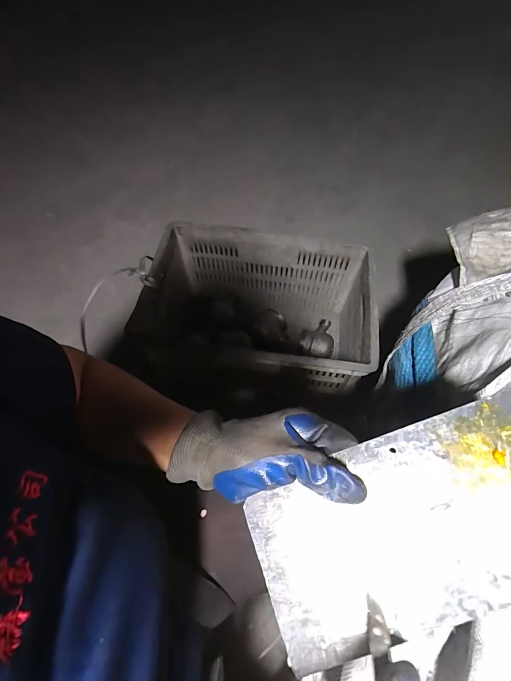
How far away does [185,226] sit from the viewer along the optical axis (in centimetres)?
74.7

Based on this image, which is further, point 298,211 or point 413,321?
point 298,211

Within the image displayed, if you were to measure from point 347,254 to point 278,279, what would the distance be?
0.190m

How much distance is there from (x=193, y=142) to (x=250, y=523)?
1.176 m

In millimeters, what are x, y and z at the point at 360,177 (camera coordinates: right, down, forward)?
(397, -619, 1241)

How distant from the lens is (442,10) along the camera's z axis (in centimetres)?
84.6

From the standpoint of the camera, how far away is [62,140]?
1.185 m

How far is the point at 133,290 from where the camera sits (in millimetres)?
1030

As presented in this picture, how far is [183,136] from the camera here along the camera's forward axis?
1095 mm

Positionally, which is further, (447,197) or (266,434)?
(447,197)

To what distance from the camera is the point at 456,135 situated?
115.5 cm

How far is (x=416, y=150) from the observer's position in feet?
3.931

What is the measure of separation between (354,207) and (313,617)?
127.3 centimetres

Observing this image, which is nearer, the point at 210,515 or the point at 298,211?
the point at 210,515

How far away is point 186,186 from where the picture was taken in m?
1.227

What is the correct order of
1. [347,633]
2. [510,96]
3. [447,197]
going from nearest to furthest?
[347,633] < [510,96] < [447,197]

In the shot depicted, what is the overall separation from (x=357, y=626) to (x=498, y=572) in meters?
0.098

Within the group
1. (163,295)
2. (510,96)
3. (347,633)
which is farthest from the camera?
(510,96)

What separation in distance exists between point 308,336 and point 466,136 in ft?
3.311

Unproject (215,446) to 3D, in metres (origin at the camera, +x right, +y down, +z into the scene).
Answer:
(-0.029, 0.077, 0.238)

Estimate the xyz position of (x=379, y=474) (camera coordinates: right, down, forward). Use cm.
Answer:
(9.0, 9.7, 23.6)

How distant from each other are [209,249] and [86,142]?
0.812 meters

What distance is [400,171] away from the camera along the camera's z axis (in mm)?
1205
